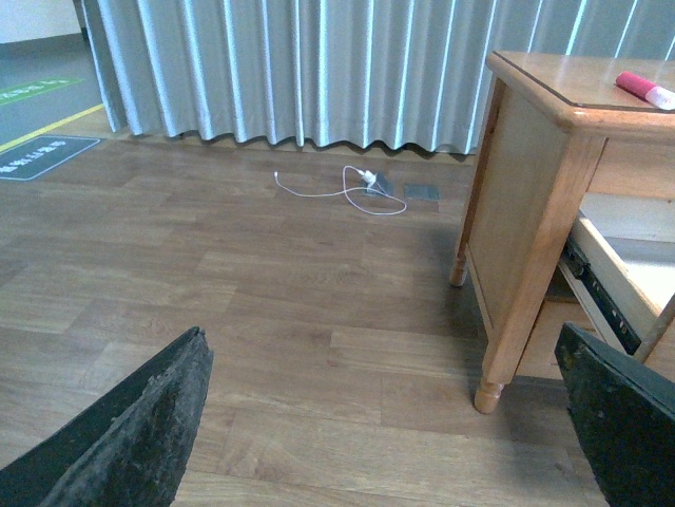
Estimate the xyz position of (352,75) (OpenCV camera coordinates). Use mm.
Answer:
(63, -746, 1702)

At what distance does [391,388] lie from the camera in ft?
2.56

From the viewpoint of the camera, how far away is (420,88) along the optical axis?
1747mm

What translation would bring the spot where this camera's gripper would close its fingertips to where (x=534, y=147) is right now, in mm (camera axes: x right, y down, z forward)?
(248, -168, 445)

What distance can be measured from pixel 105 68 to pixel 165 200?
32.00 inches

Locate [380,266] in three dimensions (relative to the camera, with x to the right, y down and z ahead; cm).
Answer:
(11.4, 1.9, 112.1)

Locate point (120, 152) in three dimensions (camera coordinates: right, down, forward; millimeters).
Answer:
(-907, -447, 1750)

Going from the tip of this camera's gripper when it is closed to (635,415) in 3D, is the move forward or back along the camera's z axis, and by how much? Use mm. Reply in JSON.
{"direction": "back", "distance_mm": 27}

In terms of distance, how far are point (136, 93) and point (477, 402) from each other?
6.042 ft

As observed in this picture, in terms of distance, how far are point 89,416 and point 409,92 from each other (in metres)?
1.86

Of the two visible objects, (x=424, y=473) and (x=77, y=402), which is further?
(x=77, y=402)

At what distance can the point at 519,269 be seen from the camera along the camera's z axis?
1.820 feet

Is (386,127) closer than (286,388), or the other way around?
(286,388)

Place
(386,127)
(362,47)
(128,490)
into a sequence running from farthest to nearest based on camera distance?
(386,127) > (362,47) > (128,490)

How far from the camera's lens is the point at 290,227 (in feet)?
4.20

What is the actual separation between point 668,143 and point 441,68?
1397 mm

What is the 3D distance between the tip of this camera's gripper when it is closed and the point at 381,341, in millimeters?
799

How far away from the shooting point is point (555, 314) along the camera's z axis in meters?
0.57

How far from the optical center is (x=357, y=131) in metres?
1.83

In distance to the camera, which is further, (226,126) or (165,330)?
(226,126)

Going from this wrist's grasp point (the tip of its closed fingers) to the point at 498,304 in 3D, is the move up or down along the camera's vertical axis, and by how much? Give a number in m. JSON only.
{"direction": "down", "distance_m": 0.051}

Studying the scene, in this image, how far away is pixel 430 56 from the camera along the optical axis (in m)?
1.67

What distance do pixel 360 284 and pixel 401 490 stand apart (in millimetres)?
516

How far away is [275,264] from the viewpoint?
3.629 feet

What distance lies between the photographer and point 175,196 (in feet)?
4.67

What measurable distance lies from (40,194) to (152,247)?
57.7cm

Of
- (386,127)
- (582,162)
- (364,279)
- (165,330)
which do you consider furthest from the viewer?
(386,127)
